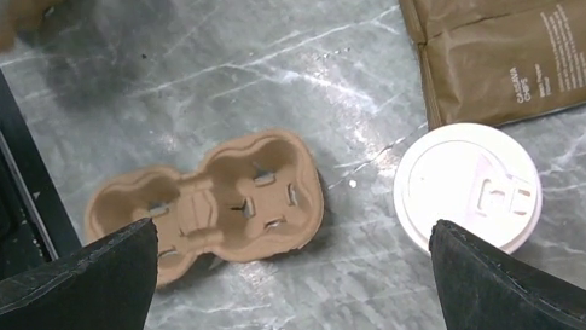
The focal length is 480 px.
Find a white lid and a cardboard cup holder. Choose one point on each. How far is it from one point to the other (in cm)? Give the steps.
White lid: at (466, 174), depth ≈ 29.1 cm
Cardboard cup holder: at (249, 204), depth ≈ 43.3 cm
Difference in the image plane ≈ 15.4 cm
Depth difference = 43.3 − 29.1 = 14.2 cm
Straight-line distance = √(difference in the image plane² + depth difference²) = √(15.4² + 14.2²) = 20.9 cm
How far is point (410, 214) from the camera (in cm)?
29.4
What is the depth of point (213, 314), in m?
0.425
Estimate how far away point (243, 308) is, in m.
0.421
